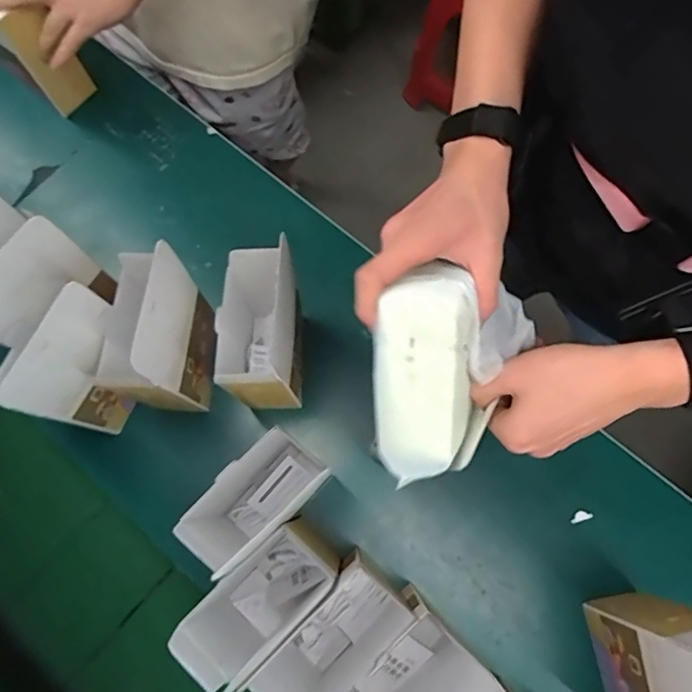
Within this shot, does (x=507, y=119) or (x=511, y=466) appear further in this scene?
(x=511, y=466)

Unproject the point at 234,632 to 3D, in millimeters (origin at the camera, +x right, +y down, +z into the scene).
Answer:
(-97, 248, 471)

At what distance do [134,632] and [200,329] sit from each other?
349 mm

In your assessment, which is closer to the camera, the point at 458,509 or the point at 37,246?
the point at 37,246

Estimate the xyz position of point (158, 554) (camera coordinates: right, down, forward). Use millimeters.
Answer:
(-220, 244, 636)

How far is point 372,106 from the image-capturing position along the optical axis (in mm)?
1558

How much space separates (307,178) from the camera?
153.1 cm

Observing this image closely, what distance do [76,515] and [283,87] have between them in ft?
2.379

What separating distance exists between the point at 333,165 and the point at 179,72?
0.738 meters

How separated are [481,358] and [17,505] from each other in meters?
0.577

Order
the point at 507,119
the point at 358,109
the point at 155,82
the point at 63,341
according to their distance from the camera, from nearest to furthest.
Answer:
the point at 507,119 < the point at 63,341 < the point at 155,82 < the point at 358,109

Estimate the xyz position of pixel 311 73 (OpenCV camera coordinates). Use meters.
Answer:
(-0.095, -0.747, 1.485)

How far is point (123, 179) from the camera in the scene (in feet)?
2.443

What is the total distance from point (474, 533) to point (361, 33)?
4.696ft

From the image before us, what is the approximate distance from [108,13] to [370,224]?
1.023 m

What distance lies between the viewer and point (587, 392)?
1.244 ft

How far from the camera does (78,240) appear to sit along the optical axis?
2.295 feet

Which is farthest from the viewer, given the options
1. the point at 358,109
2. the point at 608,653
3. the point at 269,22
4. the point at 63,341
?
the point at 358,109

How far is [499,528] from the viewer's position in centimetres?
63.3

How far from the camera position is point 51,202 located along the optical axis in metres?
0.722

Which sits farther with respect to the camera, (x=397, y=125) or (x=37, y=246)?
(x=397, y=125)

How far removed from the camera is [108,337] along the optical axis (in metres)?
0.520

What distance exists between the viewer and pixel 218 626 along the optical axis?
0.467 meters
